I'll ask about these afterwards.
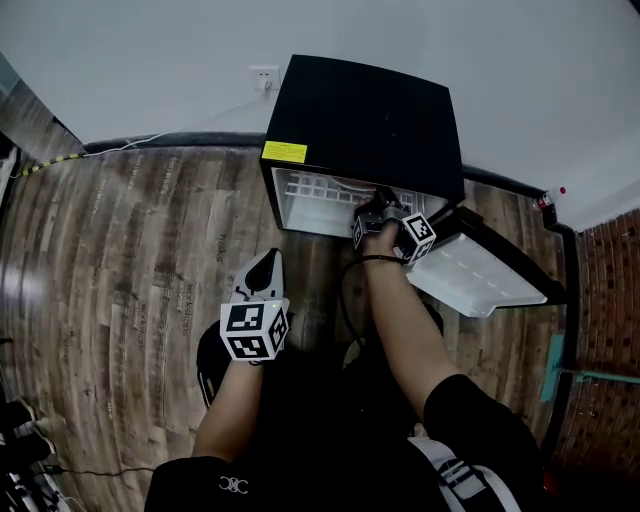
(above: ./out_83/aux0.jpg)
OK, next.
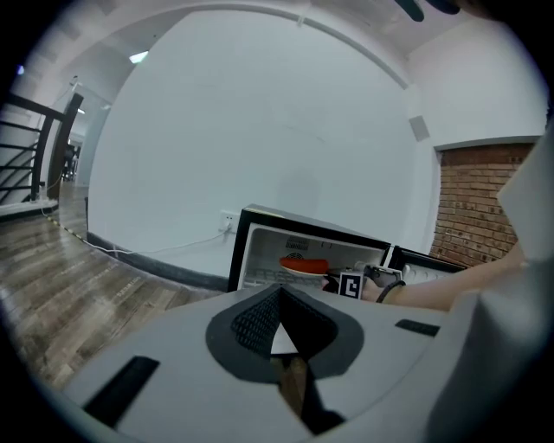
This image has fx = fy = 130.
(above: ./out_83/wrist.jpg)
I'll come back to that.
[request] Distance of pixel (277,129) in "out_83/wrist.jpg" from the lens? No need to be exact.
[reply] 54 centimeters
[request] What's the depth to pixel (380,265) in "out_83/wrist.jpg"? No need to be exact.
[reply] 31 centimeters
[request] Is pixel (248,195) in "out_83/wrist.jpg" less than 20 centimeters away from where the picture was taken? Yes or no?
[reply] No
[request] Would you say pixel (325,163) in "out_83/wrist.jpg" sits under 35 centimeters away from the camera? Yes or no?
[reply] No
